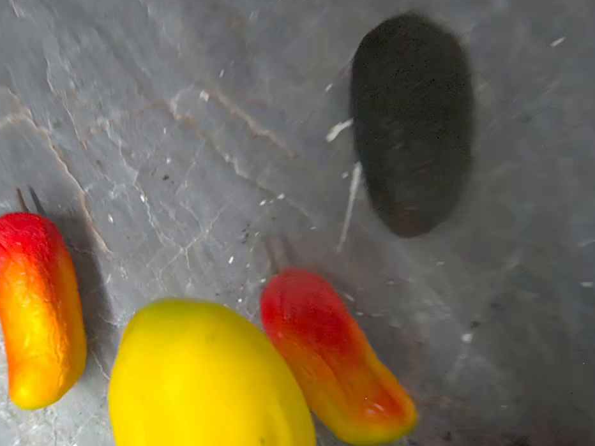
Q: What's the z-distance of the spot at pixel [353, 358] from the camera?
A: 18.2 cm from the camera.
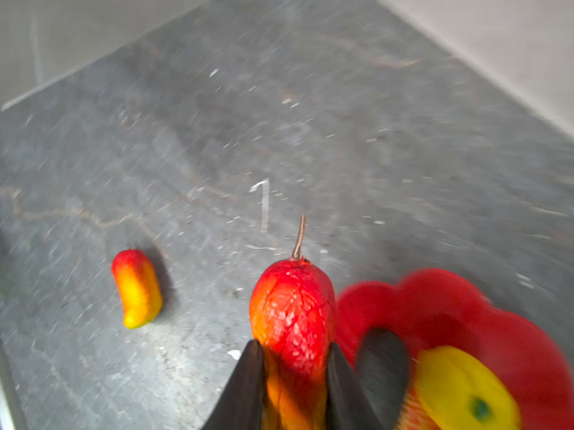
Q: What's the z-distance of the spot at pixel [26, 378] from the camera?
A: 26.5 cm from the camera.
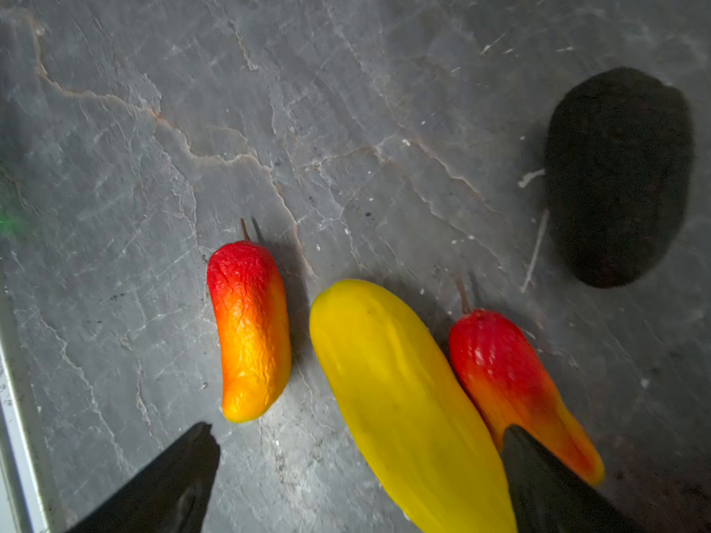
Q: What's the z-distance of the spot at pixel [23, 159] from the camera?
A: 19.8 cm from the camera.
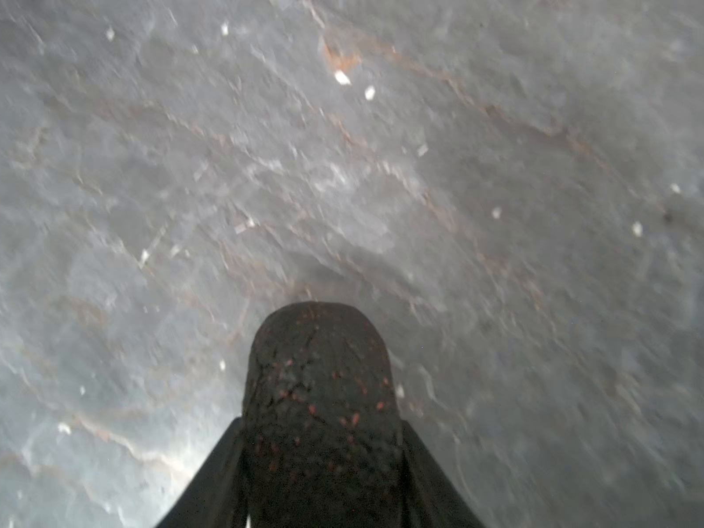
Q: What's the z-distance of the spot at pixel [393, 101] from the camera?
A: 12.6 cm from the camera.
